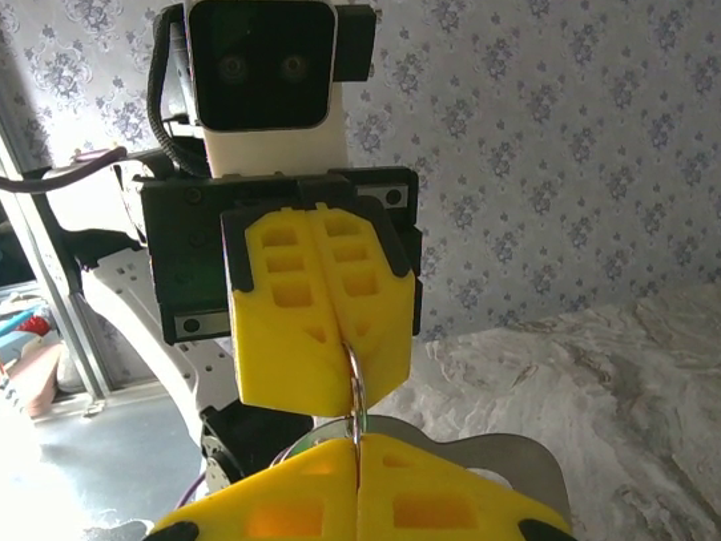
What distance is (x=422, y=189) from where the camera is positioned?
2.314 ft

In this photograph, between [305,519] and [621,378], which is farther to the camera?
[621,378]

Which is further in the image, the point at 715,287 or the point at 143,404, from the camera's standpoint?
the point at 715,287

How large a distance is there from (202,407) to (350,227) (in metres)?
0.31

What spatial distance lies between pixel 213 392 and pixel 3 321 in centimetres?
76.1

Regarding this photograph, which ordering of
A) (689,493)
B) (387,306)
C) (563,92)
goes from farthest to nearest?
1. (563,92)
2. (689,493)
3. (387,306)

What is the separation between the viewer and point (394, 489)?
0.237 ft

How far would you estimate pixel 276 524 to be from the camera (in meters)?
0.07

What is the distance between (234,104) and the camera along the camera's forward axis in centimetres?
15.7

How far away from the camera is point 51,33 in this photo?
0.57 meters

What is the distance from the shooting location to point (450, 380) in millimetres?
647

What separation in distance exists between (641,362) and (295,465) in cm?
65.1

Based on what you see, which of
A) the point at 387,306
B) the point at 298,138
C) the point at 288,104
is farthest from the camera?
the point at 298,138

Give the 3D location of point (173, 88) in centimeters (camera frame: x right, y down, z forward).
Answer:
(-9.6, -9.4, 26.4)

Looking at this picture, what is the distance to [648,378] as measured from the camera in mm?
597

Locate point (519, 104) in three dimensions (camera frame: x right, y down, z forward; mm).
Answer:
(207, -218, 680)

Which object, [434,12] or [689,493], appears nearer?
[689,493]

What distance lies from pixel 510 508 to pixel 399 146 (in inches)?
25.22

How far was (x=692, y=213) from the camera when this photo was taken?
0.78m

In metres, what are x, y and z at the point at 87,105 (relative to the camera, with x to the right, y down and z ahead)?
(-0.326, -0.197, 0.608)

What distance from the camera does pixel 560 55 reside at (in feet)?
2.17

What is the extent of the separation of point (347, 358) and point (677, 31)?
2.508ft

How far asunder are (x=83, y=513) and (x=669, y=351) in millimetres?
691
